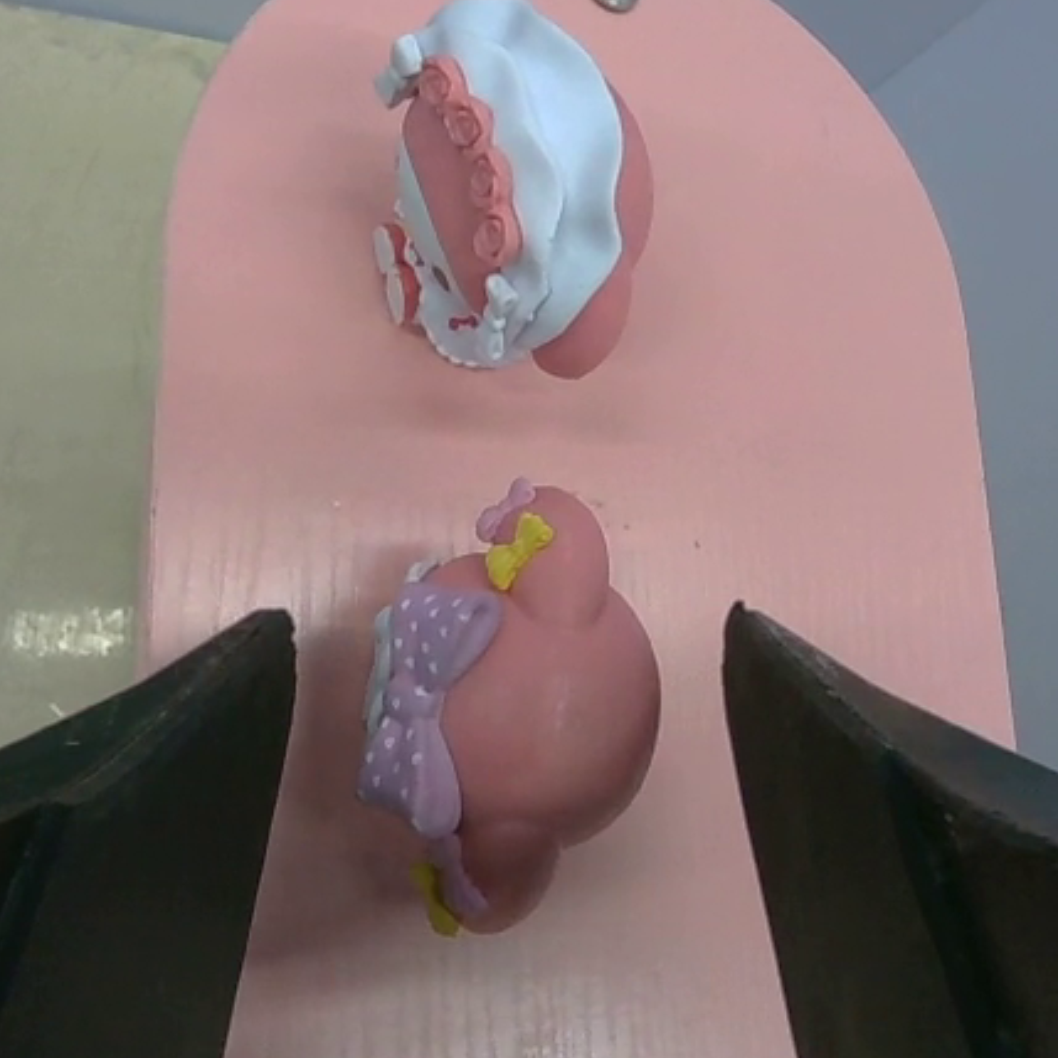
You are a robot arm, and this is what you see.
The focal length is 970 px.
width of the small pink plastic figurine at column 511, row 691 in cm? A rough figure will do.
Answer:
The small pink plastic figurine at column 511, row 691: about 4 cm.
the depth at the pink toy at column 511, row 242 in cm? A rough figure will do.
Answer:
13 cm, roughly.
